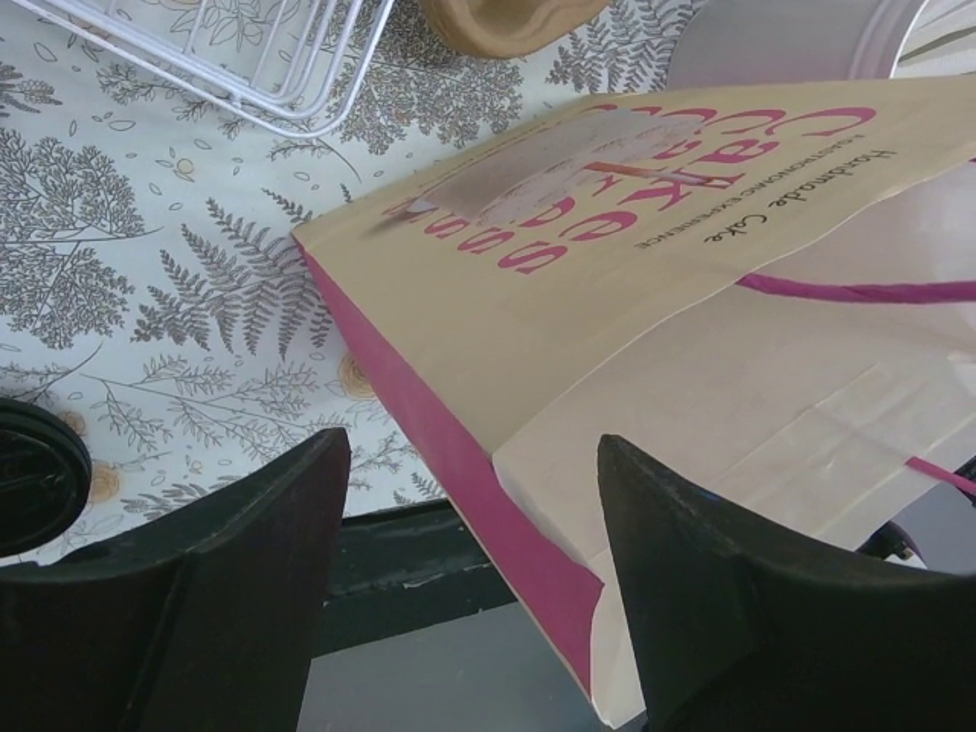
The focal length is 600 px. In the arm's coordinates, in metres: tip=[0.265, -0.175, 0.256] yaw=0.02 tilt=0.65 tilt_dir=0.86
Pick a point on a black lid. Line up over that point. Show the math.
Black lid: at (46, 464)
Spot straight below the gripper: (290, 254)
Error right in the picture ≈ -0.140 m
Error up in the picture ≈ -0.092 m
Picture right, in the arm's axes = (cos(yaw), sin(yaw)) = (cos(0.02), sin(0.02)) = (1.000, 0.020)
Picture up, in the arm's axes = (-sin(yaw), cos(yaw)) = (-0.020, 1.000)
Move = error right * picture right + error up * picture up = -0.140 * (1.000, 0.020) + (-0.092) * (-0.020, 1.000) = (-0.138, -0.095) m
Goal = tip + move = (0.265, -0.175) + (-0.138, -0.095) = (0.127, -0.270) m
Length of the move = sqrt((-0.138)^2 + (-0.095)^2) = 0.168 m
Lined up before the move (within 0.02 m)? 0.168 >= 0.02, so no
